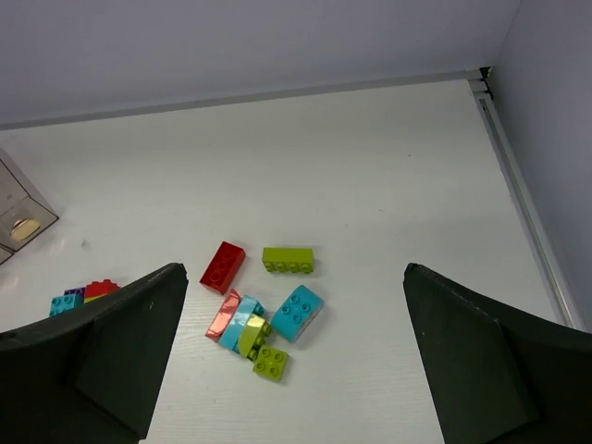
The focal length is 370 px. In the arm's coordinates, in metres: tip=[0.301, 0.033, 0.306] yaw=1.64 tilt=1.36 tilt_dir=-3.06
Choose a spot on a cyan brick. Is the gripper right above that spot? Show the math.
Cyan brick: pixel (297, 313)
Spot straight below the gripper: (326, 368)
Offset right in the image ≈ -0.028 m
Offset up in the image ≈ 0.055 m
Image right, in the arm's axes = (cos(yaw), sin(yaw)) = (cos(1.64), sin(1.64)) = (-0.069, 0.998)
Image up, in the arm's axes = (-sin(yaw), cos(yaw)) = (-0.998, -0.069)
Move = offset right × image right + offset up × image up = -0.028 × (-0.069, 0.998) + 0.055 × (-0.998, -0.069) = (-0.053, -0.032) m
Target = tip + move = (0.301, 0.033) + (-0.053, -0.032) = (0.248, 0.001) m
Distance to move = √((-0.053)² + (-0.032)²) = 0.062 m
Lined up (within 0.02 m)? 0.062 ≥ 0.02, so no
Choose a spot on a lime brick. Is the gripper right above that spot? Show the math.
Lime brick: pixel (288, 260)
Spot straight below the gripper: (326, 368)
Offset right in the image ≈ -0.041 m
Offset up in the image ≈ 0.123 m
Image right, in the arm's axes = (cos(yaw), sin(yaw)) = (cos(1.64), sin(1.64)) = (-0.069, 0.998)
Image up, in the arm's axes = (-sin(yaw), cos(yaw)) = (-0.998, -0.069)
Move = offset right × image right + offset up × image up = -0.041 × (-0.069, 0.998) + 0.123 × (-0.998, -0.069) = (-0.120, -0.049) m
Target = tip + move = (0.301, 0.033) + (-0.120, -0.049) = (0.181, -0.016) m
Distance to move = √((-0.120)² + (-0.049)²) = 0.130 m
Lined up (within 0.02 m)? 0.130 ≥ 0.02, so no
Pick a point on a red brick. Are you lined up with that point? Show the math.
Red brick: pixel (222, 267)
Spot straight below the gripper: (326, 368)
Offset right in the image ≈ -0.130 m
Offset up in the image ≈ 0.124 m
Image right, in the arm's axes = (cos(yaw), sin(yaw)) = (cos(1.64), sin(1.64)) = (-0.069, 0.998)
Image up, in the arm's axes = (-sin(yaw), cos(yaw)) = (-0.998, -0.069)
Move = offset right × image right + offset up × image up = -0.130 × (-0.069, 0.998) + 0.124 × (-0.998, -0.069) = (-0.115, -0.138) m
Target = tip + move = (0.301, 0.033) + (-0.115, -0.138) = (0.186, -0.105) m
Distance to move = √((-0.115)² + (-0.138)²) = 0.180 m
Lined up (within 0.02 m)? 0.180 ≥ 0.02, so no
